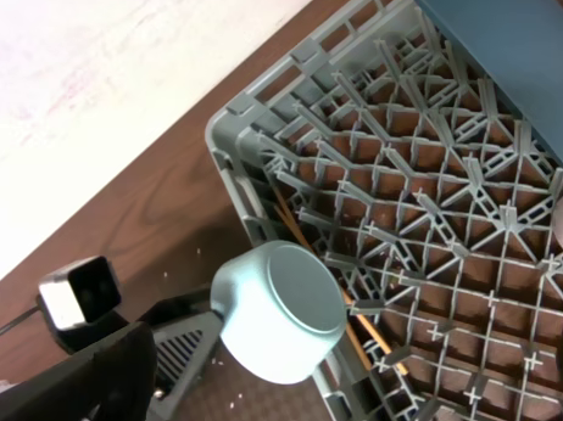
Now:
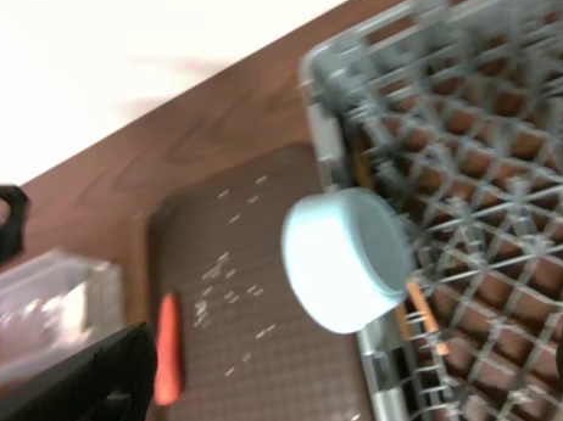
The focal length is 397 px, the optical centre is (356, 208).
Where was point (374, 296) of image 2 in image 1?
[309, 340]
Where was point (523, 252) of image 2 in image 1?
[453, 255]
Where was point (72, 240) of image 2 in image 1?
[20, 363]
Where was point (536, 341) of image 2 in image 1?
[485, 336]
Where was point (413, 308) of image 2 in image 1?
[368, 337]
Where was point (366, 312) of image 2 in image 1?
[308, 357]
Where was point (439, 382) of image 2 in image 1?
[411, 402]
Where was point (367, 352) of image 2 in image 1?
[325, 394]
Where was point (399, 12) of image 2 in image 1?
[283, 65]
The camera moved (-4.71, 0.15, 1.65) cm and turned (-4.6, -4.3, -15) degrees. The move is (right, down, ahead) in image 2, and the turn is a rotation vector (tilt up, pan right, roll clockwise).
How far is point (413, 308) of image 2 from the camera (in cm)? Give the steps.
In image 1: (368, 337)
Lens distortion: small
Without the rotation = (368, 337) rotated by (4.6, 4.3, 15) degrees = (368, 306)
Disparity in x = 368 - 413 = -45 px
Pixels from centre = 368 - 356 = 12 px
Depth = (focal length * move right - pixels from centre * move ahead) / disparity = (397 * (-4.71) - 12 * 1.65) / (-45) = (-1869.87 - 19.8) / (-45) = -1889.67 / (-45) = 42.0 cm
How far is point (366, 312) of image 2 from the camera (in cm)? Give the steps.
In image 1: (308, 357)
Lens distortion: small
Without the rotation = (308, 357) rotated by (4.6, 4.3, 15) degrees = (307, 308)
Disparity in x = 307 - 366 = -59 px
Pixels from centre = 307 - 356 = -49 px
Depth = (focal length * move right - pixels from centre * move ahead) / disparity = (397 * (-4.71) - (-49) * 1.65) / (-59) = (-1869.87 - (-80.85)) / (-59) = -1789.02 / (-59) = 30.3 cm
